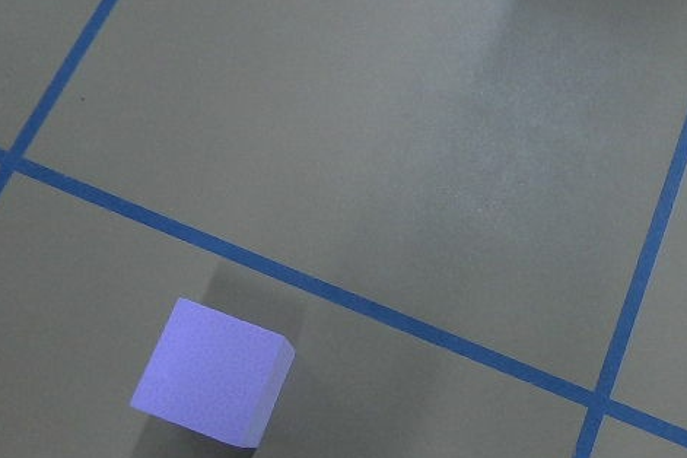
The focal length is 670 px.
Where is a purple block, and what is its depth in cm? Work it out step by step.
Pixel: (216, 372)
Edges: (193, 429), (235, 318)
Size in pixels = sqrt((235 - 193)^2 + (429 - 318)^2) = 119 px
Real size ≈ 5.9 cm
Depth = focal length * real size / size in pixels = 670 * 5.9 / 119 = 33.2 cm
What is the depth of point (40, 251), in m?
0.419
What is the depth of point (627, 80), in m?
0.463
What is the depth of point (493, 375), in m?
0.410
